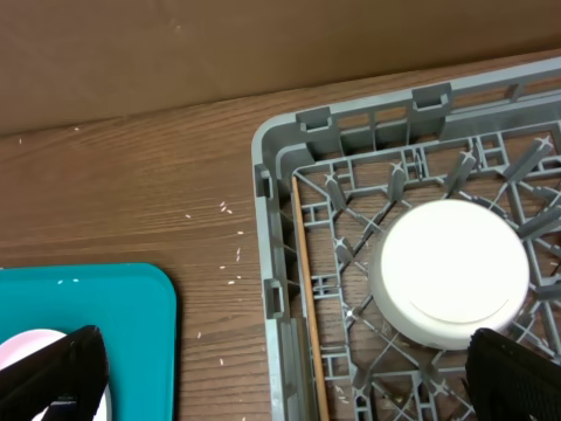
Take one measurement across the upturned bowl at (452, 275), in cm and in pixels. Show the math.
True size ≈ 11.0 cm
Edges: (380, 310), (517, 237)
Size in the image = √((517 - 380)² + (310 - 237)²) = 155 px
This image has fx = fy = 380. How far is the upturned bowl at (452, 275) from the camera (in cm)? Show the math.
Depth = focal length · true size / size in the image = 380 · 11.0 / 155 = 27.0 cm
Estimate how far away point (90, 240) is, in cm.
46.1
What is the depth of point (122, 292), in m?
0.427
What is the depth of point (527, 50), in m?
0.384
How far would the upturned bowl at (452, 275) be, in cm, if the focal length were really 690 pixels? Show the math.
Depth = focal length · true size / size in the image = 690 · 11.0 / 155 = 49.0 cm
